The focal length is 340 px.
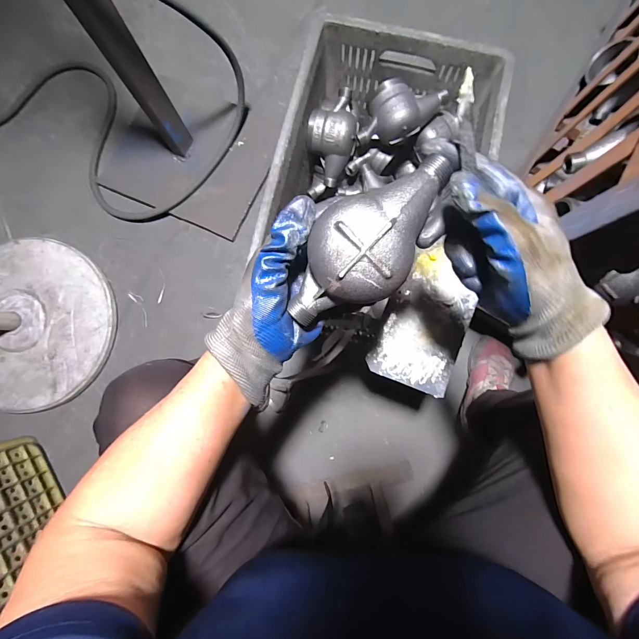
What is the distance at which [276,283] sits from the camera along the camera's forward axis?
9.99 inches

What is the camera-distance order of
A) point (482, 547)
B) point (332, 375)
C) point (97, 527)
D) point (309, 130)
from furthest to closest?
point (332, 375) → point (309, 130) → point (482, 547) → point (97, 527)

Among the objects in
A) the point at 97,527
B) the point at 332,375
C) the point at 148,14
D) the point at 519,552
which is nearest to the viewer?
the point at 97,527

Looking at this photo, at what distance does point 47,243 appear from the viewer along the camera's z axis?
76.2 centimetres

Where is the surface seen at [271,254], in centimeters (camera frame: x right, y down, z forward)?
(-3.6, -4.9, 25.2)

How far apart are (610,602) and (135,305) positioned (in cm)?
85.5

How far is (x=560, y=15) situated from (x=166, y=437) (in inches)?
45.47

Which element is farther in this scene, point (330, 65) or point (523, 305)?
point (330, 65)

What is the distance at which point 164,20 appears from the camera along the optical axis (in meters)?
0.83

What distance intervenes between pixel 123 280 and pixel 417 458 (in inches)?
30.06

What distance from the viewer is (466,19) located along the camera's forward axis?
0.82m

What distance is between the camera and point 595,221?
302 millimetres

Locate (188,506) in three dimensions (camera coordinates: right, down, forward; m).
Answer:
(-0.104, 0.148, 0.267)

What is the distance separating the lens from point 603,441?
235 millimetres

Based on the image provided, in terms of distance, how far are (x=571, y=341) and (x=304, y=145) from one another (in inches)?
20.76

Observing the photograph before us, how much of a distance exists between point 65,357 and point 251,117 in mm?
682

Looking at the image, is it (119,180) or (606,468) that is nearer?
(606,468)

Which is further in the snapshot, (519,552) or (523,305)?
(519,552)

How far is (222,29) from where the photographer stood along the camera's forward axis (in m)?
0.80

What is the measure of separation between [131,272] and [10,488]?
1.556 feet

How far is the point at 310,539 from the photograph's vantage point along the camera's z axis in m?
0.38

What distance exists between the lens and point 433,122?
609 mm

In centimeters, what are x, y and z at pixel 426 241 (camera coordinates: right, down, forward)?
(8.6, -6.2, 26.9)
